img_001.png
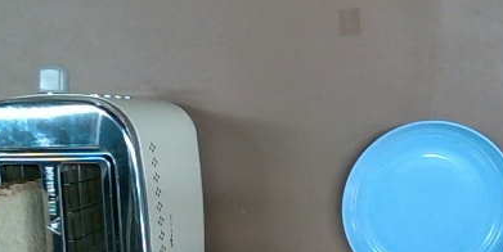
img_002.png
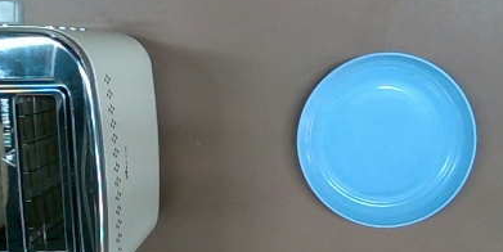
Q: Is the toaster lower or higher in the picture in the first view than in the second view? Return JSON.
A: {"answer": "lower"}
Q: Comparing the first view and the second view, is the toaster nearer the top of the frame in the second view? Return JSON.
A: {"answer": "yes"}
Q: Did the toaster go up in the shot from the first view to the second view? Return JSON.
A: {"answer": "yes"}
